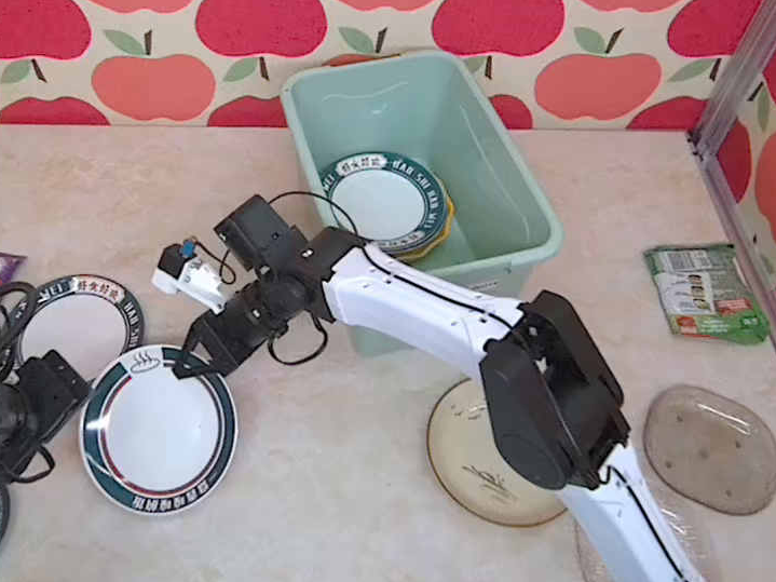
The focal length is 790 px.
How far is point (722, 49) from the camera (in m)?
1.140
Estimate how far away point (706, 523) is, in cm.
84.8
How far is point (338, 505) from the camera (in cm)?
87.5
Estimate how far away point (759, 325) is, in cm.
101.3
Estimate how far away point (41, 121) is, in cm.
124.7
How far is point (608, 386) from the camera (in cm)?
61.6
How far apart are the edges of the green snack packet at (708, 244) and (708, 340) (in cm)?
13.7
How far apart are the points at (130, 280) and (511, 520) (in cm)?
55.4
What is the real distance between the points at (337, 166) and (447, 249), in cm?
19.8
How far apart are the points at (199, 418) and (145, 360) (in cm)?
9.0
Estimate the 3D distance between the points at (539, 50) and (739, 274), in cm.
41.4
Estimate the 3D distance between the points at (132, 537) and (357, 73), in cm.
62.5
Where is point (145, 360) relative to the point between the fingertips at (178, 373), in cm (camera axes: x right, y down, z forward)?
-3.8, -1.5, 0.0
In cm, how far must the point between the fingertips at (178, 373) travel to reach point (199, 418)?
5.7
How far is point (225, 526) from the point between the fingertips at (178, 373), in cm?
17.2
